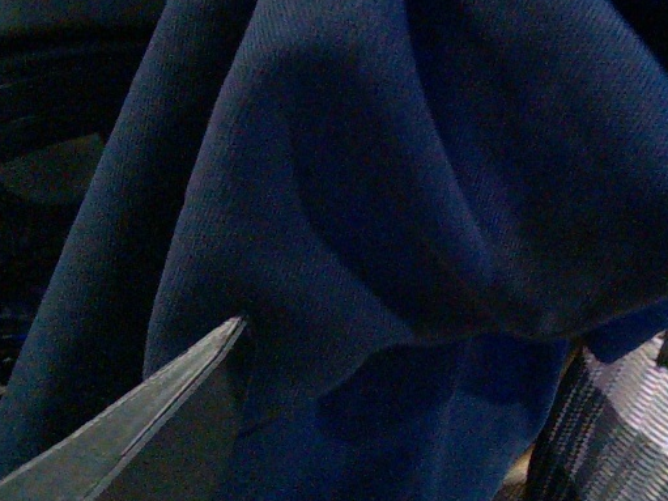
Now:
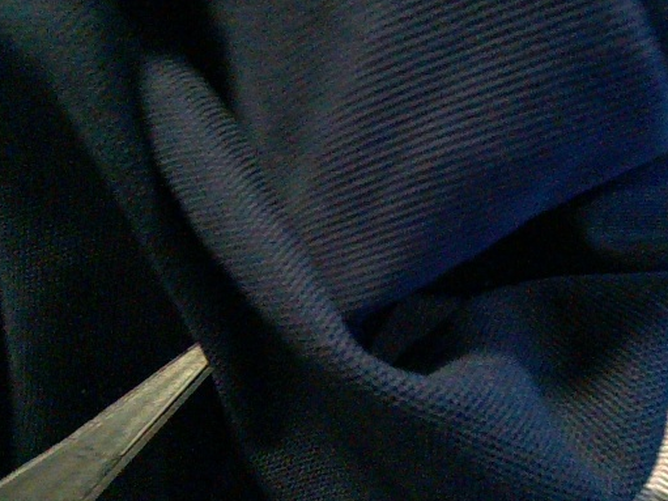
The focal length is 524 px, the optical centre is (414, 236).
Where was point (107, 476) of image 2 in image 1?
on the gripper
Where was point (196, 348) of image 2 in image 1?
on the gripper
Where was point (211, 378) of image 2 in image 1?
on the gripper
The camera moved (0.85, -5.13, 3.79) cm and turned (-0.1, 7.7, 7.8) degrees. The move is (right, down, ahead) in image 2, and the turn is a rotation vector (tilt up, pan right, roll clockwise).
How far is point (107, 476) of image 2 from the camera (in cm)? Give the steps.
In image 1: it moves with the camera, so can't triangulate
Depth ≈ 6.0 cm
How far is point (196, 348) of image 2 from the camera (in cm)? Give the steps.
In image 1: it moves with the camera, so can't triangulate
Depth ≈ 8.3 cm
